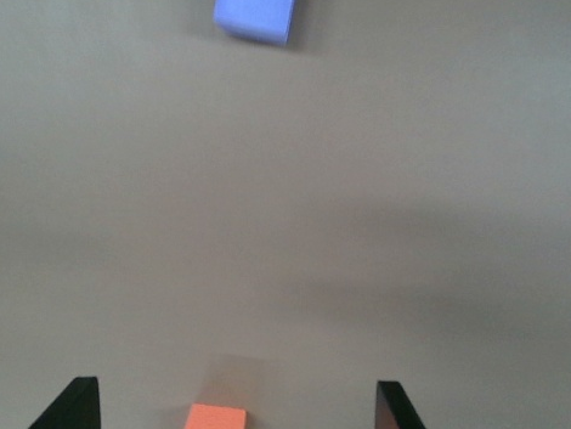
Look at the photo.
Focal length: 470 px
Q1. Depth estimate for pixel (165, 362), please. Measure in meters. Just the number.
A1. 0.511

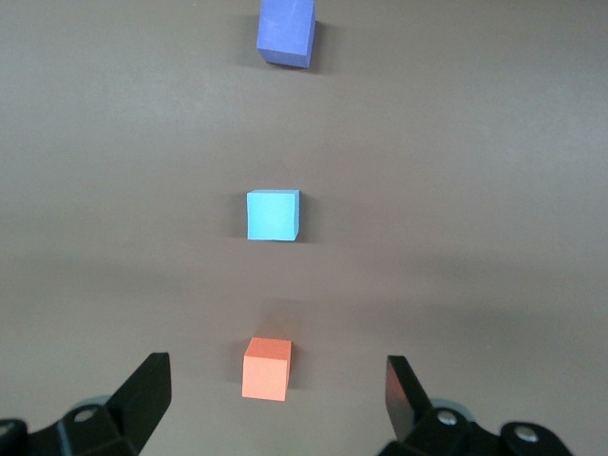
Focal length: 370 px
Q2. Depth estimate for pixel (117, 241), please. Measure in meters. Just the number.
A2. 0.542

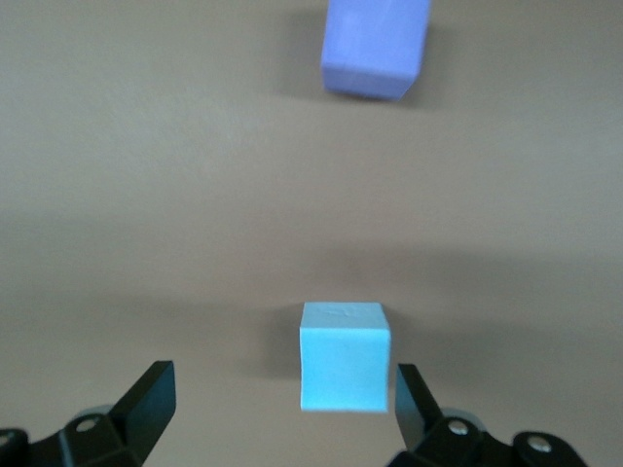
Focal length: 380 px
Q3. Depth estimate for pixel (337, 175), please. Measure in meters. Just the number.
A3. 0.296

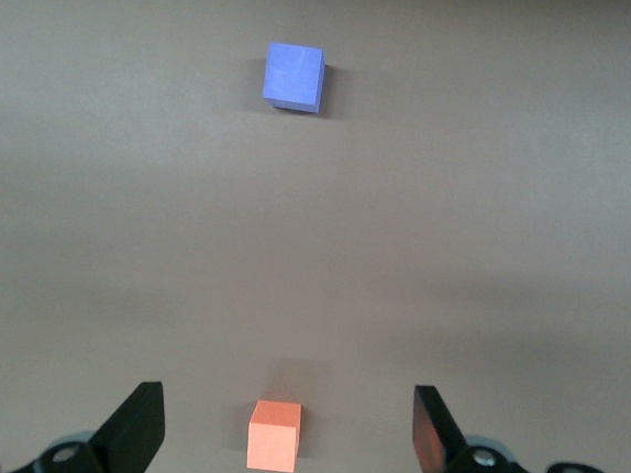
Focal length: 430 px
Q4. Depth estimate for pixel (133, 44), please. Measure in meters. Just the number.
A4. 0.534

